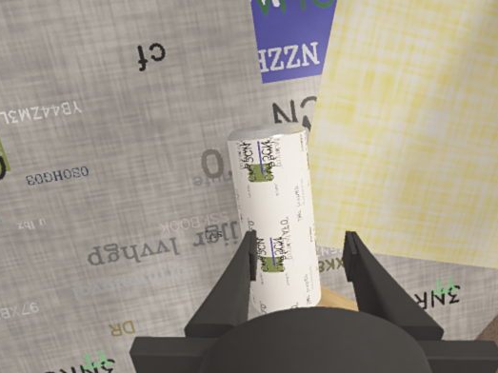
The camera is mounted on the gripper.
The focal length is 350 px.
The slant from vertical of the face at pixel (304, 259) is 61°.
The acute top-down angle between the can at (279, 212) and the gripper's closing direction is 83°.
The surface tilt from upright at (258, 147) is 71°.
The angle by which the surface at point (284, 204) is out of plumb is 83°.
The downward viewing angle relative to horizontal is 77°.
